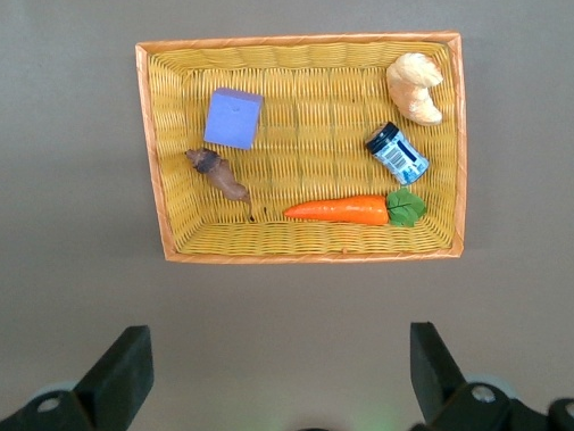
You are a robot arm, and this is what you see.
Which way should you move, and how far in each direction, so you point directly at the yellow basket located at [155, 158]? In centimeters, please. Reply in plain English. 18.3 cm to the left and 2.9 cm up.
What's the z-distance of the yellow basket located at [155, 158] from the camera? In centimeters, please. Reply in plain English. I'd estimate 55.3 cm.
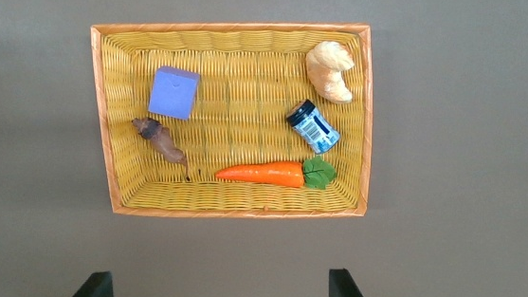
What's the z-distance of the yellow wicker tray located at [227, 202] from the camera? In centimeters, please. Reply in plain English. I'd estimate 57.9 cm.
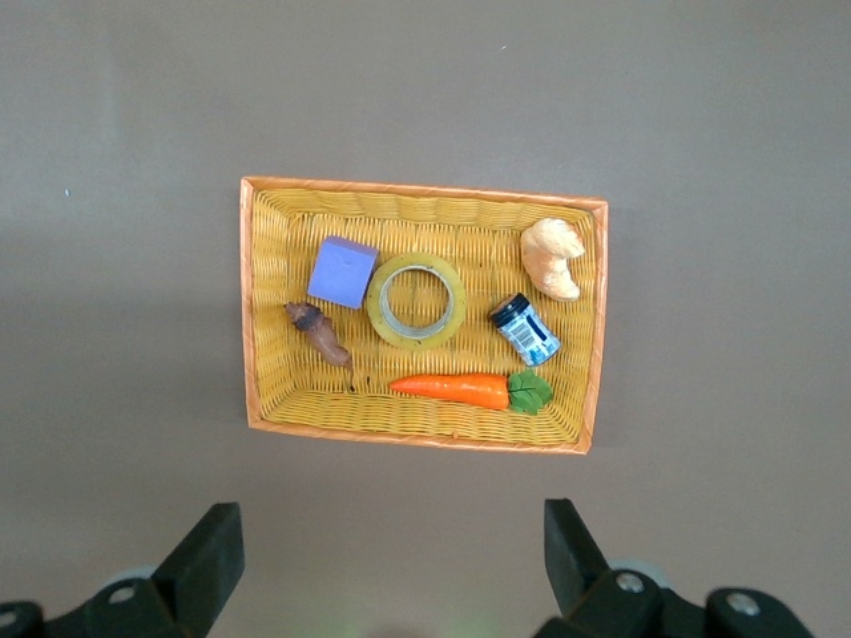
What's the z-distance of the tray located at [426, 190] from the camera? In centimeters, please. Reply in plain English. I'd estimate 54.0 cm.
